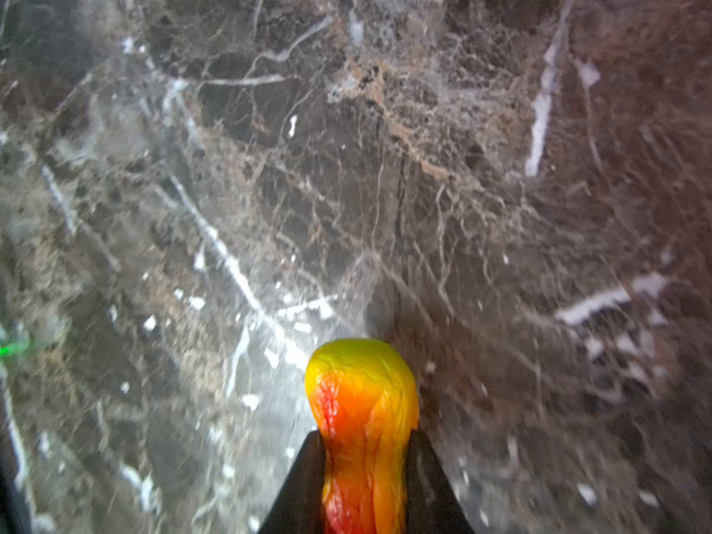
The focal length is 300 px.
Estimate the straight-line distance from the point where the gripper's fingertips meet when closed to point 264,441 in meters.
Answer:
0.071

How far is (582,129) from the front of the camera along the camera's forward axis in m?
0.115

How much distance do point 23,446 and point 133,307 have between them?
4.39 inches

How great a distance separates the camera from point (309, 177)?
0.141 meters

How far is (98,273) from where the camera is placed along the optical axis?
170 millimetres

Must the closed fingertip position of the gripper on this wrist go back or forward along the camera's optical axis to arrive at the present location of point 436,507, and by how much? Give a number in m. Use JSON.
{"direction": "back", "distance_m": 0.031}

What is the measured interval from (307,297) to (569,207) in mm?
114

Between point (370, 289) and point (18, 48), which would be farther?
point (18, 48)

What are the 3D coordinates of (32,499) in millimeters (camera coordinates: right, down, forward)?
(-189, 126, 176)

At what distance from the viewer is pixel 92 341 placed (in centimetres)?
16.9

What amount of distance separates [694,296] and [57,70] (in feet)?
1.081

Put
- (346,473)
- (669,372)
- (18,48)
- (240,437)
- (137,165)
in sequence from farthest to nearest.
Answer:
(18,48), (137,165), (240,437), (669,372), (346,473)

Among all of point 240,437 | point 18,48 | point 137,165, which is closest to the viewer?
point 240,437

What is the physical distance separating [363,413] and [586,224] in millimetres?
106

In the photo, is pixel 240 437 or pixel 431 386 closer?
pixel 431 386

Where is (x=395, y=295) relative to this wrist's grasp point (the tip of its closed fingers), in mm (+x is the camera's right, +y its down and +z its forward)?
(15, -40, 35)

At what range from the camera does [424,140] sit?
129 millimetres

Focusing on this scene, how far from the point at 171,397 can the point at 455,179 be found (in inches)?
6.70

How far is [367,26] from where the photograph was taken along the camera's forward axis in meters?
0.137

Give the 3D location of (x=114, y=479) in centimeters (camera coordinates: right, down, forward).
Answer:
(-13.1, 10.7, 16.3)

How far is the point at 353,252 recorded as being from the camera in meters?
0.135

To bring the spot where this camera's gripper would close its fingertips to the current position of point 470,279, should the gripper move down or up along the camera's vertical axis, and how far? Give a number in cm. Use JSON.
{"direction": "up", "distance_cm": 4.7}

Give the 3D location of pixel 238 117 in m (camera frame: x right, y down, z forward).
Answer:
(-0.058, -0.069, 0.152)

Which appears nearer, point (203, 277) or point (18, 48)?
point (203, 277)

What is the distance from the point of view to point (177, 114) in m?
0.161

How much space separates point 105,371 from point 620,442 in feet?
0.797

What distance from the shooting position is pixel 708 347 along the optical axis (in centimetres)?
10.2
